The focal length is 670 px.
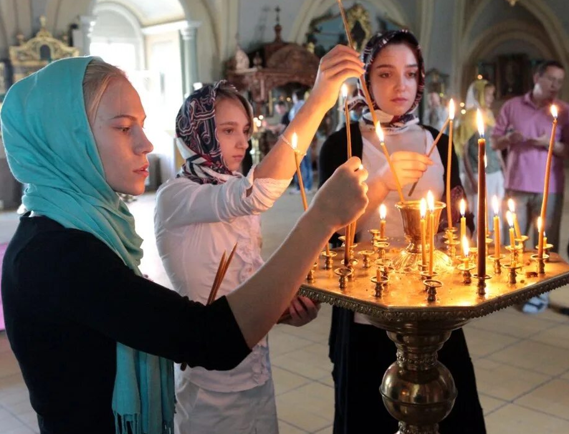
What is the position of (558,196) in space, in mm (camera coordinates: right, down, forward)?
(2150, -159, 5306)

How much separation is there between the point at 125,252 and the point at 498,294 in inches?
32.6

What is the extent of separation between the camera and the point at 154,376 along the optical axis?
1471 mm

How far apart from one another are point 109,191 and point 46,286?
0.27 meters

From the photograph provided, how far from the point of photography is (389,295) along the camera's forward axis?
1.54 meters

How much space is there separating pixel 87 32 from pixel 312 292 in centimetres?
1209

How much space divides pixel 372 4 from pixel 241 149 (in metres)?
15.8

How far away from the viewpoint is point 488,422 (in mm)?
3426

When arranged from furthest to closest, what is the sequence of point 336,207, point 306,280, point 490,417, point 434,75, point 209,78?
point 434,75 > point 209,78 > point 490,417 > point 306,280 > point 336,207

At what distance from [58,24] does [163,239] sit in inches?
440

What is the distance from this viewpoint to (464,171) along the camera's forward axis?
20.1 feet

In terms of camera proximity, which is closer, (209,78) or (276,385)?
(276,385)

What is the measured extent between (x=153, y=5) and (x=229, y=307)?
14.6 m

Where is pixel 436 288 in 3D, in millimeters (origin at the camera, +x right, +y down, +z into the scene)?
(354, 166, 1571)

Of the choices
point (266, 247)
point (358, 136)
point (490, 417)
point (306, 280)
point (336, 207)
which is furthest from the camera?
point (266, 247)

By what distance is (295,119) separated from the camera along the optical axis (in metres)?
2.02

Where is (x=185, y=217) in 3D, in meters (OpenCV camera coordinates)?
(-0.31, 0.00, 2.08)

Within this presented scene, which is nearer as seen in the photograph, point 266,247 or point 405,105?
point 405,105

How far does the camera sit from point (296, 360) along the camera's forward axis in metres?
4.39

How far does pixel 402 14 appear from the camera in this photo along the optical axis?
17545 millimetres

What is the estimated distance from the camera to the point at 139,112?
1.43 metres

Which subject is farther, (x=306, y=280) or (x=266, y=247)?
(x=266, y=247)

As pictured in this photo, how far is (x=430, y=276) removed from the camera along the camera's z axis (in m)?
1.57
